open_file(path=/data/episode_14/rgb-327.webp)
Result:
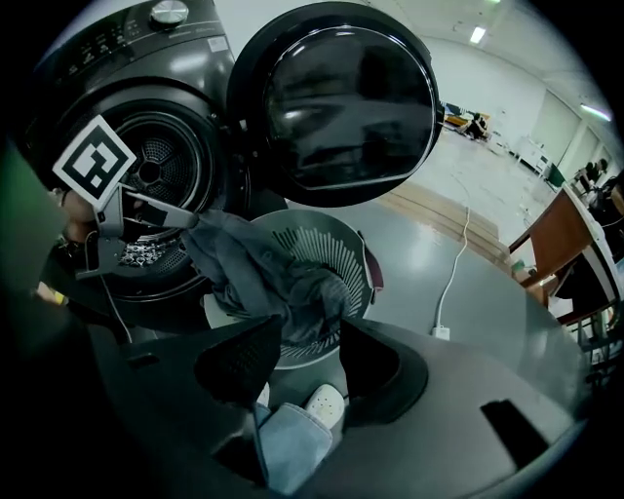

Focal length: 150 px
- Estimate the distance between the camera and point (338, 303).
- I'd say 0.362 meters.
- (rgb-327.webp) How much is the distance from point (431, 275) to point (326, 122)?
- Straight line: 0.608 meters.
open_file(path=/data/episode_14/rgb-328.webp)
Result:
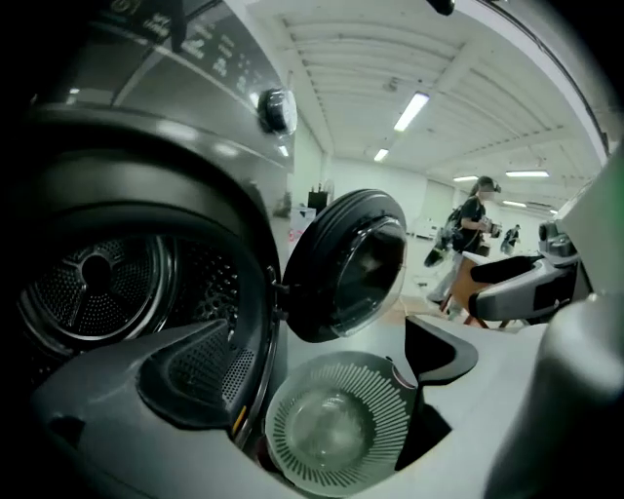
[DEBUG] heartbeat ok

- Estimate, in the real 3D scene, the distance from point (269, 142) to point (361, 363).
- Looks like 0.535 meters.
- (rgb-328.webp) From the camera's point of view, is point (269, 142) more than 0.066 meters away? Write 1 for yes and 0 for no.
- 1
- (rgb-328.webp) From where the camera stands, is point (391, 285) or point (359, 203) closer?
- That's point (359, 203).
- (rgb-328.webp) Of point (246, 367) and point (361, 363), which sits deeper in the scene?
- My answer is point (361, 363).
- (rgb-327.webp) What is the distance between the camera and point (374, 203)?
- The camera is 0.736 meters from point (374, 203).
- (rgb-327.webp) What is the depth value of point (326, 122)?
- Maybe 0.222 meters.
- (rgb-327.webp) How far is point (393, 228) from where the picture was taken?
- Estimated at 0.623 meters.
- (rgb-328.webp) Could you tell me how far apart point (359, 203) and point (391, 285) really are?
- About 0.360 meters, straight-line.
